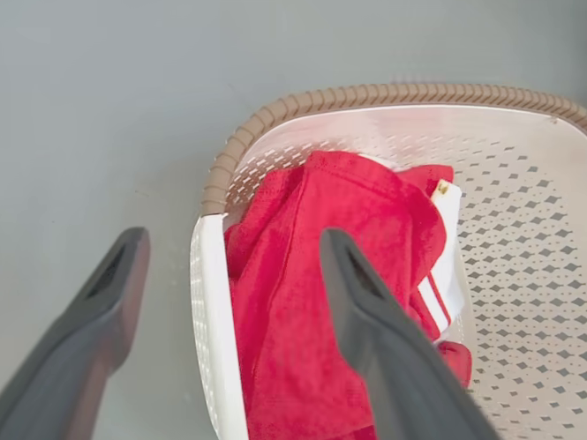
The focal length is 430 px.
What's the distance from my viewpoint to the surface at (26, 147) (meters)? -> 0.265
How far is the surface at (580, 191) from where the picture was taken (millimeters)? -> 312
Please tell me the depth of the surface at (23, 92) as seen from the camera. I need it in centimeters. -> 27.0
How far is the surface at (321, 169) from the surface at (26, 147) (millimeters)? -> 196
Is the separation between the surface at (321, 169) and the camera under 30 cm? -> yes
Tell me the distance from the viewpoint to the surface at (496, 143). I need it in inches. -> 12.0
